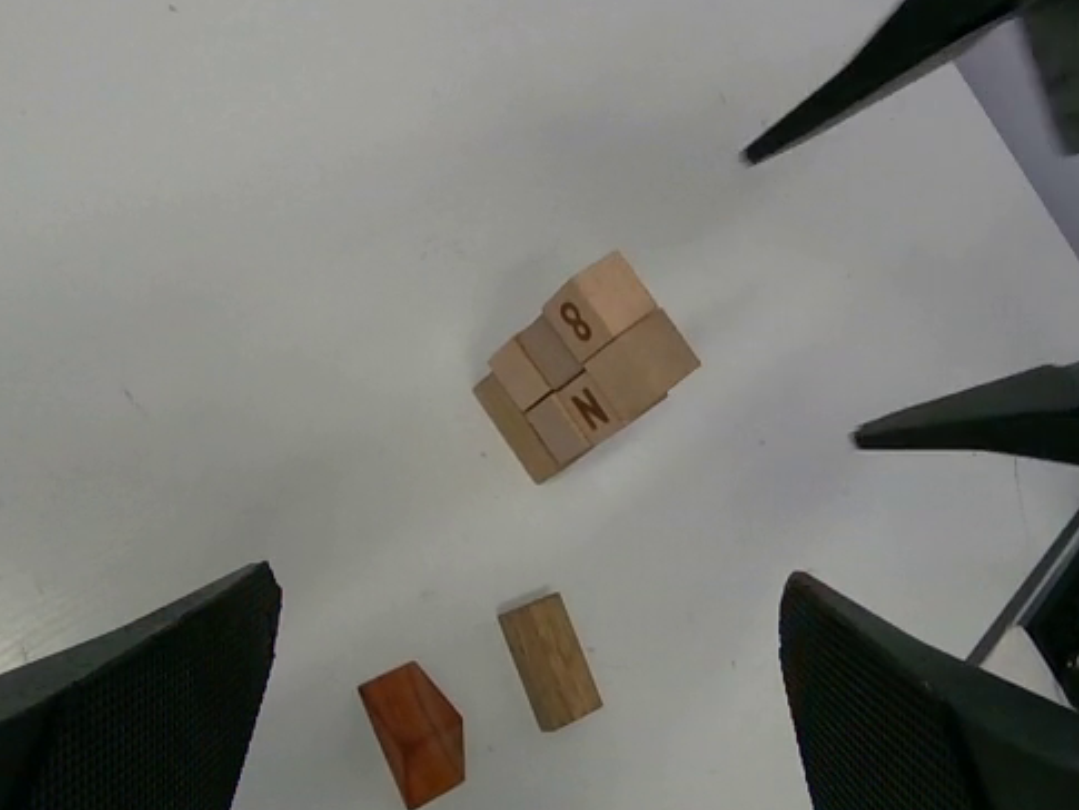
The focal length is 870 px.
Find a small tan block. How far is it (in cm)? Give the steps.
Location: (601, 301)
Endpoints: (559, 334), (636, 277)
Span in pixels = sqrt((636 - 559)^2 + (334 - 277)^2) = 96 px
Actual span ≈ 4.0 cm
Depth = focal length * actual span / span in pixels = 870 * 4.0 / 96 = 36.2 cm
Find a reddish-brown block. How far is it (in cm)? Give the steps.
Location: (414, 719)
Endpoints: (395, 671), (444, 790)
Span in pixels = sqrt((444 - 395)^2 + (790 - 671)^2) = 129 px
Actual span ≈ 5.6 cm
Depth = focal length * actual span / span in pixels = 870 * 5.6 / 129 = 37.8 cm
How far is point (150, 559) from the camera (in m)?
0.359
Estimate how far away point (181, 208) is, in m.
0.404
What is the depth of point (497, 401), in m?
0.436
